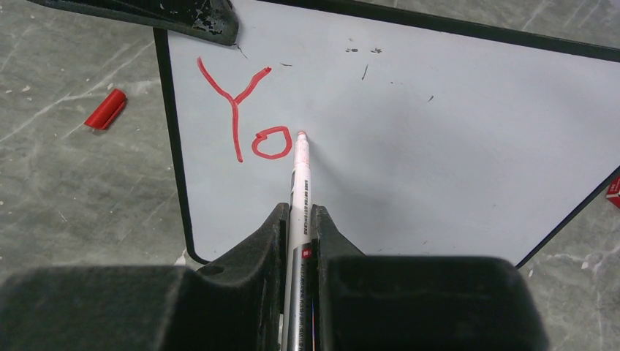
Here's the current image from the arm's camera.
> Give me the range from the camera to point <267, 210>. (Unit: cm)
23 centimeters
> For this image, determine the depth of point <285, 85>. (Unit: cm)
17 centimeters
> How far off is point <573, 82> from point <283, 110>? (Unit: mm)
162 millimeters
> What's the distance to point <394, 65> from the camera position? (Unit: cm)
16 centimeters
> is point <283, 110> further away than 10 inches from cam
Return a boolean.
False
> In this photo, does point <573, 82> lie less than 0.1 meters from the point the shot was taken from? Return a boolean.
False
